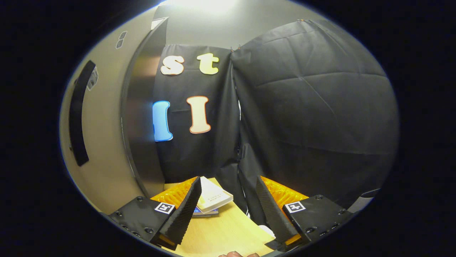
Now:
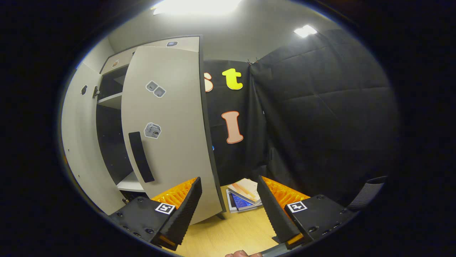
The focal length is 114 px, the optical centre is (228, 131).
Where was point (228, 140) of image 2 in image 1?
[192, 129]
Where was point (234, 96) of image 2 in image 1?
[206, 80]
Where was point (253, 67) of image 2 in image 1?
[234, 54]
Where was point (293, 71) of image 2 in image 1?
[275, 53]
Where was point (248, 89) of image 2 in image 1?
[225, 75]
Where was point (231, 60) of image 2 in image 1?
[211, 46]
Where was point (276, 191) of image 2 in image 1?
on the gripper
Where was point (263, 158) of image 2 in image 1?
[233, 154]
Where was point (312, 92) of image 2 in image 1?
[296, 74]
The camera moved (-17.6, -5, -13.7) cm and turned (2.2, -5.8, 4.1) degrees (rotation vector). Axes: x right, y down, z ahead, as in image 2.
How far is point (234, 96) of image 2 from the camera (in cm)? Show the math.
Match in image 1: (206, 80)
Lens distortion: too large to triangulate
Depth by eye ~ 96.4 cm
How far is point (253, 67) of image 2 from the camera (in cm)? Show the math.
Match in image 1: (234, 54)
Lens distortion: too large to triangulate
Depth by eye ~ 101.9 cm
